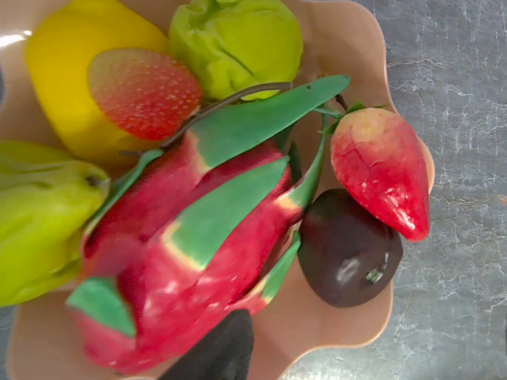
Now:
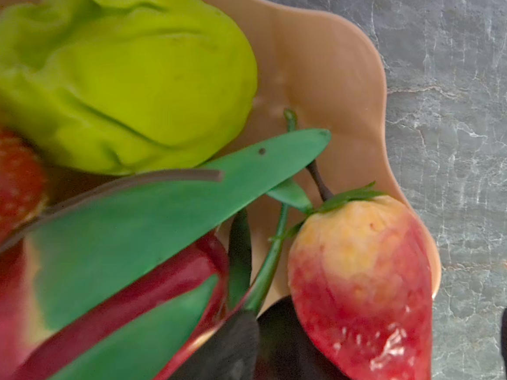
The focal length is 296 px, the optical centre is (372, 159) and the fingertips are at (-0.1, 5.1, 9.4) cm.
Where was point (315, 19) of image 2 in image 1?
[337, 5]
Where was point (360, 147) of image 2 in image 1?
[371, 91]
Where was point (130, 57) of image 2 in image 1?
[243, 22]
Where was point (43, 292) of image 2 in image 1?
[203, 151]
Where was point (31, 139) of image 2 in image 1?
[194, 71]
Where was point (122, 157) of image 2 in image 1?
[236, 81]
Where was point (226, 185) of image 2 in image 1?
[290, 105]
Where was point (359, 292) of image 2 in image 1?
[374, 146]
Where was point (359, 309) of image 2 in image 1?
[375, 156]
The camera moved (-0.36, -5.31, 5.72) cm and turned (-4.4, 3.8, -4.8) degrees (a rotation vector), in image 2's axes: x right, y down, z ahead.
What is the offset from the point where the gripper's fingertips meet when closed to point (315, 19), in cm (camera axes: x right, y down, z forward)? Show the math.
Same point in image 1: (337, 5)
Lens distortion: small, but non-square pixels can throw off triangulation
Depth ≈ 11.4 cm
Right of the camera ≈ -2.2 cm
Down from the camera ≈ -5.0 cm
Offset = (right, down, depth) - fingertips = (-2.2, -5.0, 11.4) - (-0.1, 5.1, 9.4) = (-2.1, -10.1, 2.0) cm
If I closed now, would that point be between the fingertips? no
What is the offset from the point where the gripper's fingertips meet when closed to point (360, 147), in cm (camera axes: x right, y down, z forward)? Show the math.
Same point in image 1: (371, 91)
Lens distortion: small
Without the rotation = (371, 91) rotated by (4.4, -3.8, 4.8) degrees = (358, 66)
Parallax in y = 66 - 147 = -81 px
Pixels from centre = 66 - 159 = -93 px
Depth = (focal length * move down - pixels from centre * move ahead) / parallax = (296 * (-5.31) - (-93) * 5.72) / (-81) = (-1571.76 - (-531.96)) / (-81) = -1039.8 / (-81) = 12.8 cm
Right of the camera = (x - centre x) * depth / focal length = (360 - 372) * 12.8 / 296 = -0.5 cm
Down from the camera = (y - centre y) * depth / focal length = (147 - 159) * 12.8 / 296 = -0.5 cm
Offset = (right, down, depth) - fingertips = (-0.5, -0.5, 12.8) - (-0.1, 5.1, 9.4) = (-0.4, -5.6, 3.4) cm
If I closed now, would that point be between the fingertips? no
